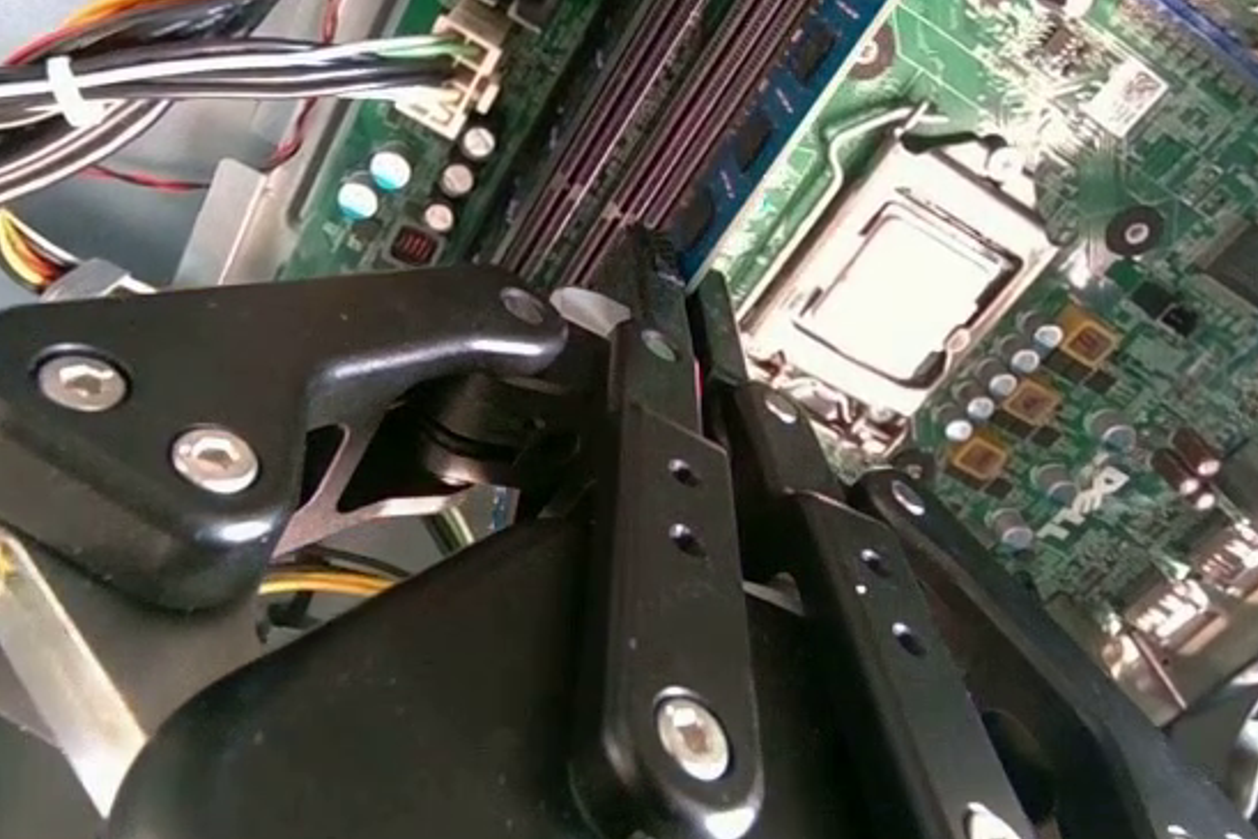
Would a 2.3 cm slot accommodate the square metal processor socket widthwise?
no
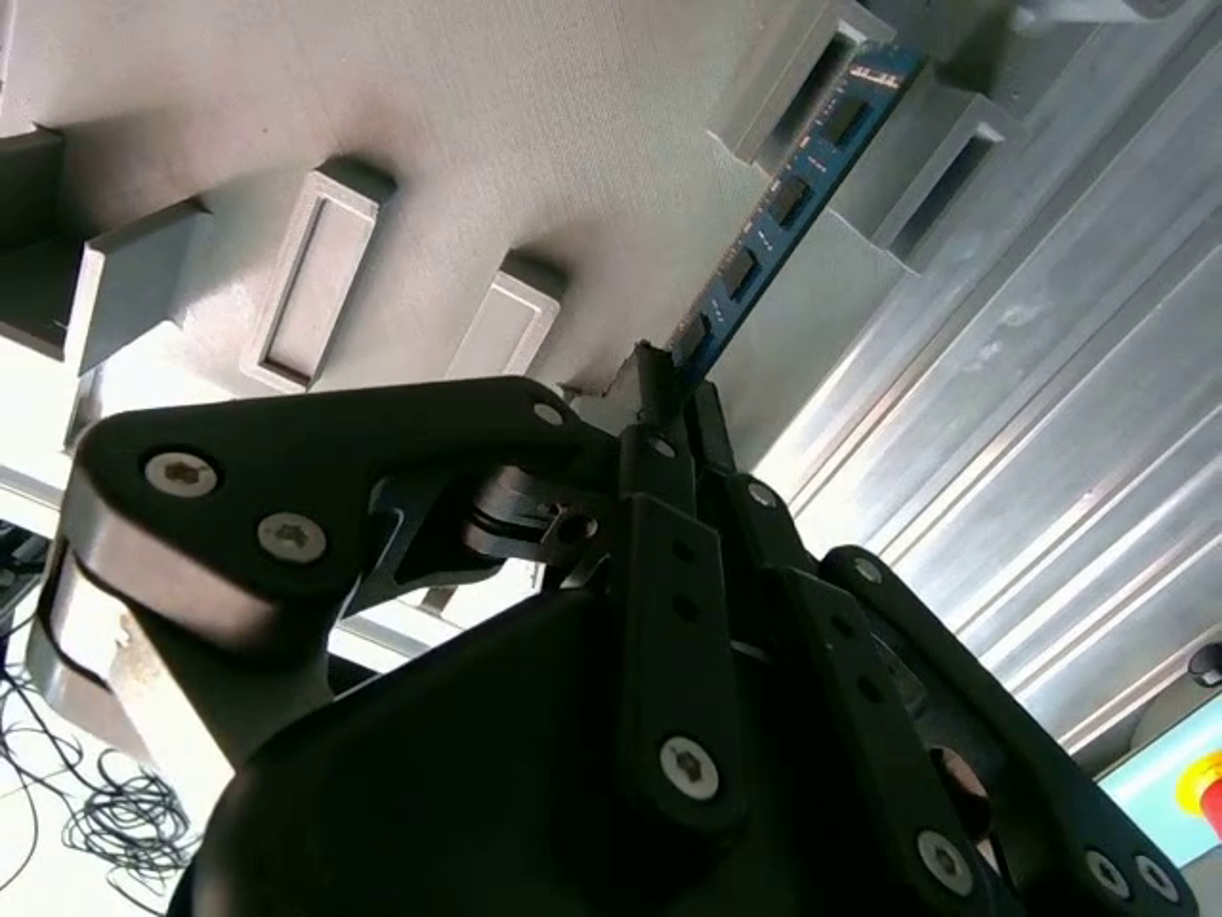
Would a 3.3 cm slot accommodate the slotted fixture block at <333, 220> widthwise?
yes
